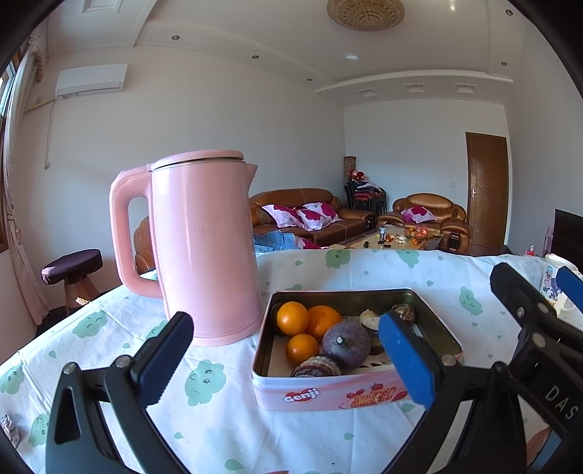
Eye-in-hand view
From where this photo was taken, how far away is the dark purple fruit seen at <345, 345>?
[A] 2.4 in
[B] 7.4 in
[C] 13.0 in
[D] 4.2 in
B
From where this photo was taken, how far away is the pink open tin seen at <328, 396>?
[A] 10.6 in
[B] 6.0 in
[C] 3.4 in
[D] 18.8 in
B
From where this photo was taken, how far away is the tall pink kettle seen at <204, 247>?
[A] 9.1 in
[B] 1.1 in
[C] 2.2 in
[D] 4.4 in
A
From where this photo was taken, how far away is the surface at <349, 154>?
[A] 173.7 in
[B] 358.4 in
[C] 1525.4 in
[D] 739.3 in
A
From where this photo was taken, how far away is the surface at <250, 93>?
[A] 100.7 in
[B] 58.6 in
A
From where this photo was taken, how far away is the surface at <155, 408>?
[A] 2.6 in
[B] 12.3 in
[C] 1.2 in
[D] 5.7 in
D
